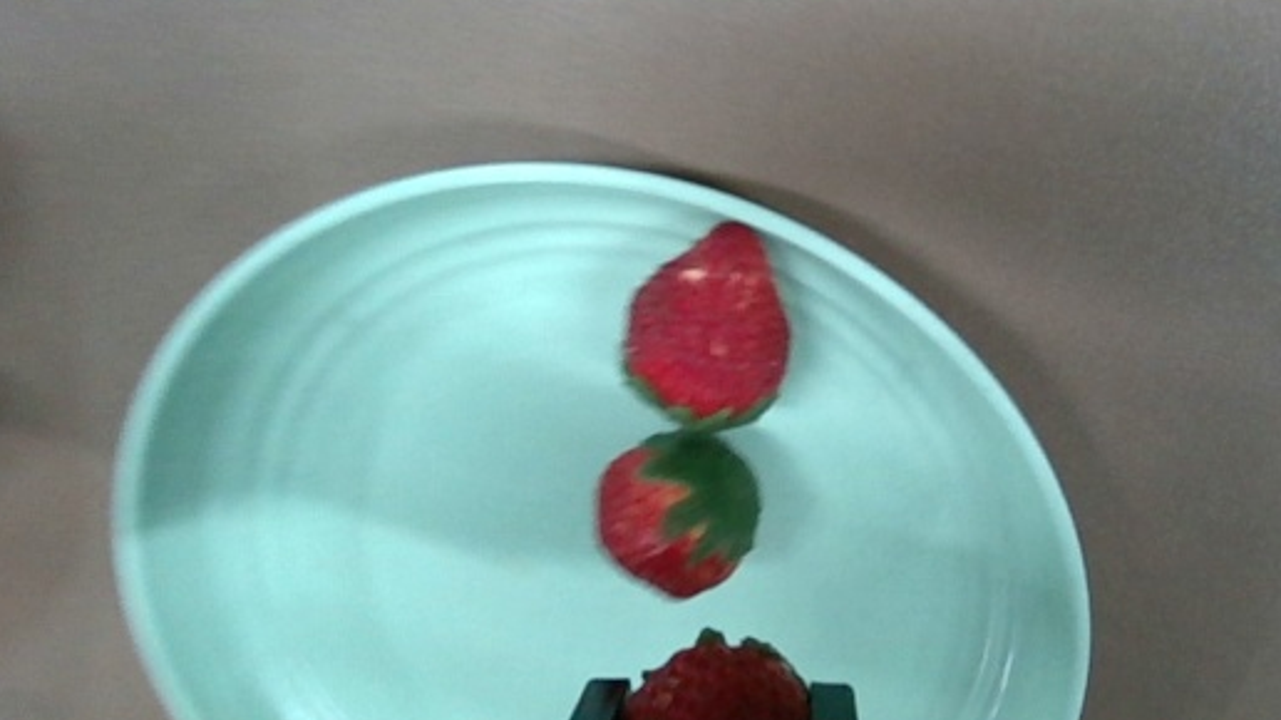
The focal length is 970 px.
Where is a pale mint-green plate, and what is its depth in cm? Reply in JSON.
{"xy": [351, 502], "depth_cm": 21.5}
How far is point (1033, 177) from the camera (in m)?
0.178
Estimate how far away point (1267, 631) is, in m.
0.212
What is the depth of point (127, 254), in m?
0.201
